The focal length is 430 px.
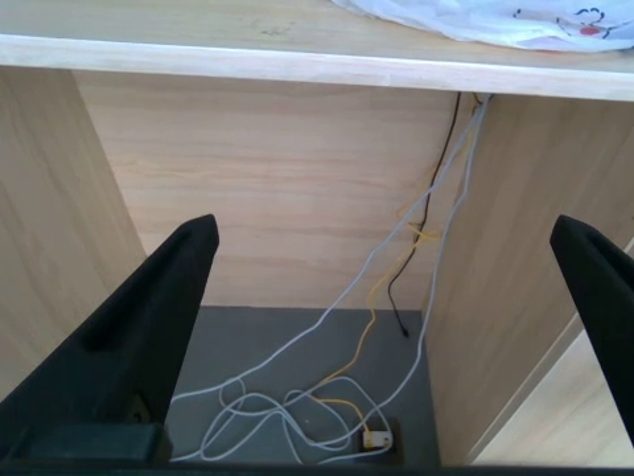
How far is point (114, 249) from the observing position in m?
0.935

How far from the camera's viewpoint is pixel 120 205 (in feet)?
3.126

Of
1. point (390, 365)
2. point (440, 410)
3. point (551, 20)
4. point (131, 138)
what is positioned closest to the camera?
point (551, 20)

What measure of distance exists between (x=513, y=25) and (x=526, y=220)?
0.395m

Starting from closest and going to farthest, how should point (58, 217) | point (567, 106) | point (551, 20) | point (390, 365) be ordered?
point (551, 20) < point (567, 106) < point (58, 217) < point (390, 365)

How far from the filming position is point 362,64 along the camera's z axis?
0.841 feet

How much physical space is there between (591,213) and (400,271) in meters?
0.665

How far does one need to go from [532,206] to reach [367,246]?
0.505 metres

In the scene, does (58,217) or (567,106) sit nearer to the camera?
(567,106)

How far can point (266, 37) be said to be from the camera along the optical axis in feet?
0.889

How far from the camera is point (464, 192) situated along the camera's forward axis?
2.787 feet

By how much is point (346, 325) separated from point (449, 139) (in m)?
0.588

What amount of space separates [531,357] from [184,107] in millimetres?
707

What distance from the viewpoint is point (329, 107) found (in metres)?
0.794

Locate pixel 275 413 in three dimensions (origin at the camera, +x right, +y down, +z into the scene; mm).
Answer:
(-95, 421, 1039)

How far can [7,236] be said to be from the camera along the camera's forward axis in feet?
2.152

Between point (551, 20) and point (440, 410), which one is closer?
point (551, 20)

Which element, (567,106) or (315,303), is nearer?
(567,106)

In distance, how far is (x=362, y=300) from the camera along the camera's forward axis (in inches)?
46.64

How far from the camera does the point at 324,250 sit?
1.057m

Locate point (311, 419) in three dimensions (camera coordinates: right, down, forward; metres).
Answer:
(-0.010, 0.436, 1.030)

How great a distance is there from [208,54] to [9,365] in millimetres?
645

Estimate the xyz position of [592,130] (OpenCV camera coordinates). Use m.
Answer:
(0.302, -0.118, 0.448)
